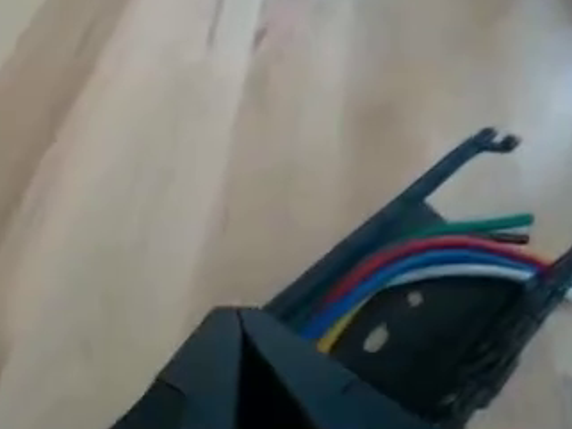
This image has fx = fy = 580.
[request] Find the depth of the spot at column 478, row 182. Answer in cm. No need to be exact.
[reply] approx. 25 centimeters
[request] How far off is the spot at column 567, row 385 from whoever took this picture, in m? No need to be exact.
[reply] approx. 0.21 meters
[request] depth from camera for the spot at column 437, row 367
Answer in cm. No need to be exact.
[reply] approx. 19 centimeters
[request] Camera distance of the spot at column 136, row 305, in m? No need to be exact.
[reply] approx. 0.16 meters
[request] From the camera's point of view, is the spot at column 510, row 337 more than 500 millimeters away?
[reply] no
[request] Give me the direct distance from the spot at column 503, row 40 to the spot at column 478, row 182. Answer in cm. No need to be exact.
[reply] approx. 12 centimeters
